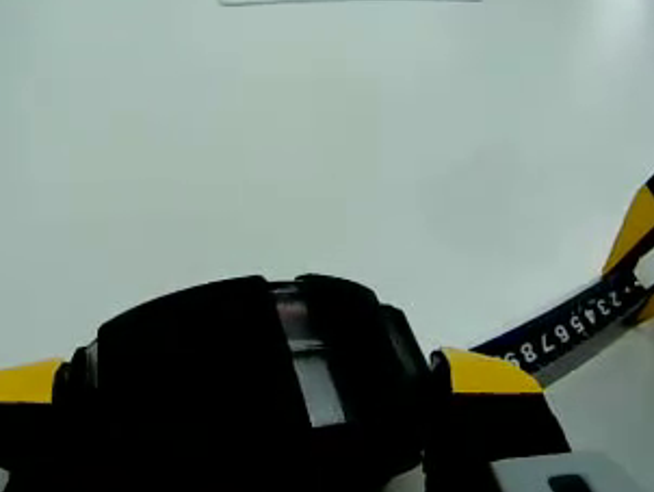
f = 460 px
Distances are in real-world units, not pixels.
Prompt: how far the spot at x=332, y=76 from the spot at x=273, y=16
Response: 11.3cm

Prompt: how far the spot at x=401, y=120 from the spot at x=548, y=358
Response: 17.0cm

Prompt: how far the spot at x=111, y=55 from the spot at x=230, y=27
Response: 10.2cm

